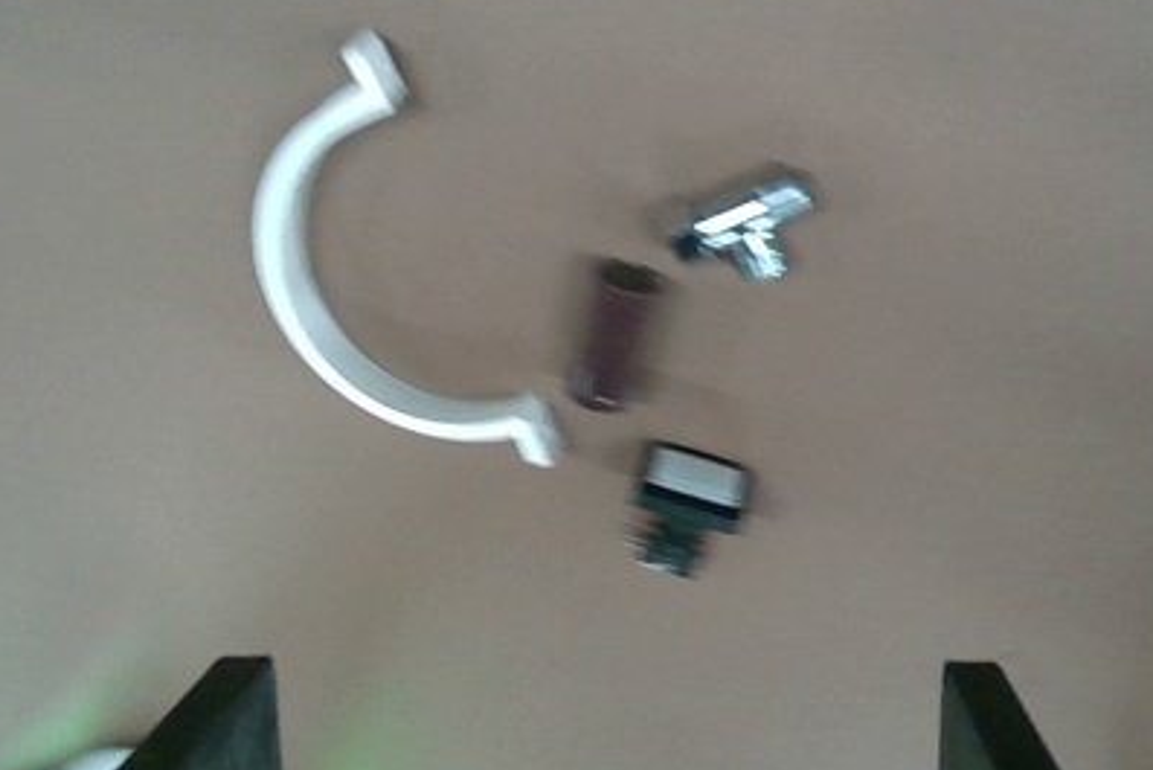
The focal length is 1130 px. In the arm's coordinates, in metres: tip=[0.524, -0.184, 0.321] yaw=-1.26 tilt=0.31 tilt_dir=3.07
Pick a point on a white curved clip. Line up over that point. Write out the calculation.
White curved clip: at (280, 213)
Spot straight below the gripper: (745, 160)
Offset right in the picture ≈ -0.198 m
Offset up in the picture ≈ -0.022 m
Picture right, in the arm's axes = (cos(yaw), sin(yaw)) = (cos(-1.26), sin(-1.26)) = (0.306, -0.952)
Picture up, in the arm's axes = (-sin(yaw), cos(yaw)) = (0.952, 0.306)
Move = offset right * picture right + offset up * picture up = -0.198 * (0.306, -0.952) + (-0.022) * (0.952, 0.306) = (-0.082, 0.182) m
Target = tip + move = (0.524, -0.184) + (-0.082, 0.182) = (0.442, -0.002) m
Length of the move = sqrt((-0.082)^2 + 0.182^2) = 0.200 m
Already lined up (within 0.02 m)? 0.200 >= 0.02, so no
